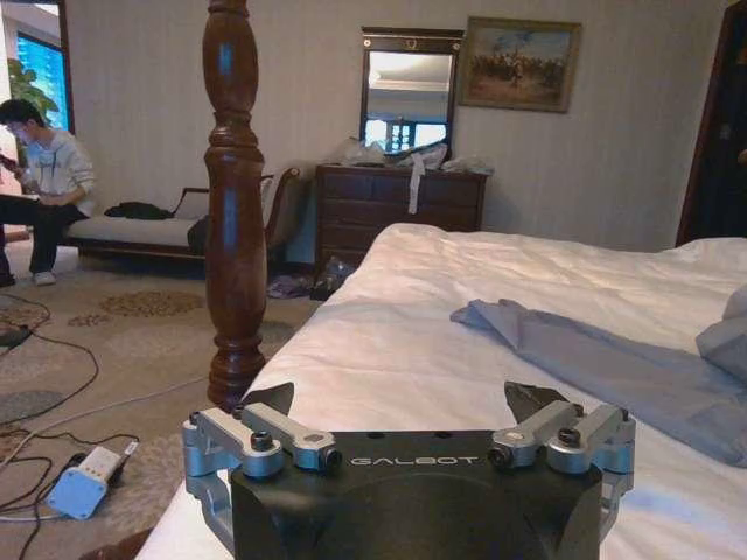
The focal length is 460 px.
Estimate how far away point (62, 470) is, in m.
1.11
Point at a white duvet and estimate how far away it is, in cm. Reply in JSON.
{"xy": [379, 361], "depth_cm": 43.5}
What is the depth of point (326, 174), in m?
3.18
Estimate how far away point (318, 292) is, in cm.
313.6
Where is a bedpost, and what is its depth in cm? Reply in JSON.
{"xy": [235, 256], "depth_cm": 71.7}
